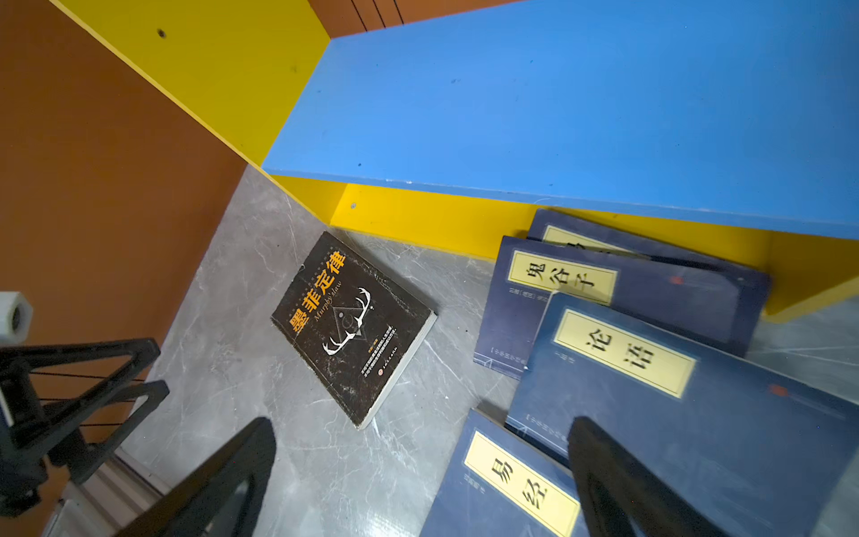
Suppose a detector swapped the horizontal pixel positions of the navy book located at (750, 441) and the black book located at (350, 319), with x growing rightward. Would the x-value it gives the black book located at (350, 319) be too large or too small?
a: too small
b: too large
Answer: b
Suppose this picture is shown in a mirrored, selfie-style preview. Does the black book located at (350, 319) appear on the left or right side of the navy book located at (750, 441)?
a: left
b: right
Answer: b
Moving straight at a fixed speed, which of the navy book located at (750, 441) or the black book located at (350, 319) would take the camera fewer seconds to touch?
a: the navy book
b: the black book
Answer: a
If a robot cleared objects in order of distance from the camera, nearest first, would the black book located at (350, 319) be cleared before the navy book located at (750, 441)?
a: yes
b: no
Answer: b
